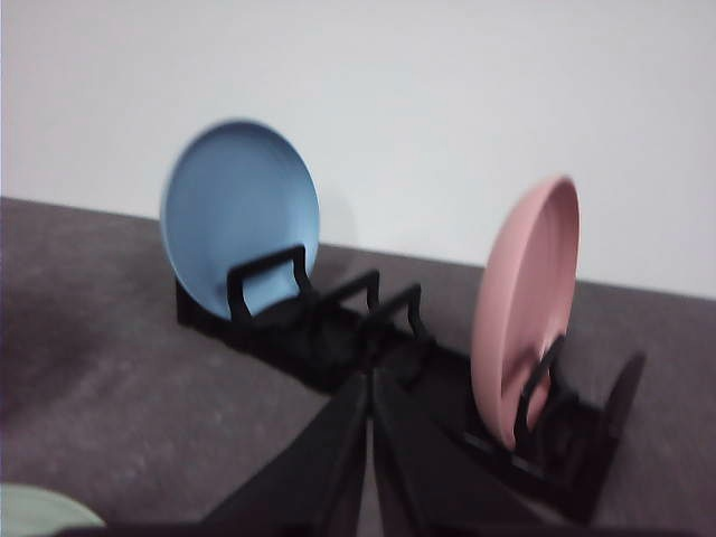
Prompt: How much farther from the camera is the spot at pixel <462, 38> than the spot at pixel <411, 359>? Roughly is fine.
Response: Around 0.19 m, I think.

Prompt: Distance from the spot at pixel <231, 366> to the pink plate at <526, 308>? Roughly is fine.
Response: approx 0.26 m

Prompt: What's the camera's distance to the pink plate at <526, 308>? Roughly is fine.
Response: The camera is 0.42 m from the pink plate at <526, 308>.

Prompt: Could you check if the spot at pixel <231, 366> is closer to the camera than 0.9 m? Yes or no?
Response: yes

